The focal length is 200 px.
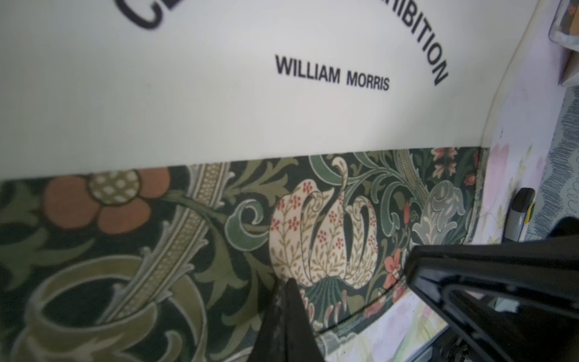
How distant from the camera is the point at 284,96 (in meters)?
0.085

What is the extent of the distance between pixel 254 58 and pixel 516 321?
16.9 cm

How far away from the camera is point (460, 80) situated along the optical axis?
0.490 ft

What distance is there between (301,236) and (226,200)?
0.043 meters

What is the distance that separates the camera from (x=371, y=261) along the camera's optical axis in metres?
0.134

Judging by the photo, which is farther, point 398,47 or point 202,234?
point 398,47

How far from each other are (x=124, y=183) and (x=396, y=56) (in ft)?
0.450

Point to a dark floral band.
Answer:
(156, 251)

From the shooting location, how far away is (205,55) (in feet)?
0.225

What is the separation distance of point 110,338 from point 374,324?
0.231 metres

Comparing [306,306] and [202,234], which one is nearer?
[202,234]

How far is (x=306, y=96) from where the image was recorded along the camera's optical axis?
0.091m

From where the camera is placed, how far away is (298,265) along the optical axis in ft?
0.346

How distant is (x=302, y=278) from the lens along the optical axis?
0.107m

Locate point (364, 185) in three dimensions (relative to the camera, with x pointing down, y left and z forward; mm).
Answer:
(5, -48, 123)

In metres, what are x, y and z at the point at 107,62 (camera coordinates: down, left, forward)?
(-0.030, 0.051, 0.058)

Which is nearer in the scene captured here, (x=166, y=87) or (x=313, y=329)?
(x=166, y=87)

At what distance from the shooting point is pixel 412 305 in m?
0.249
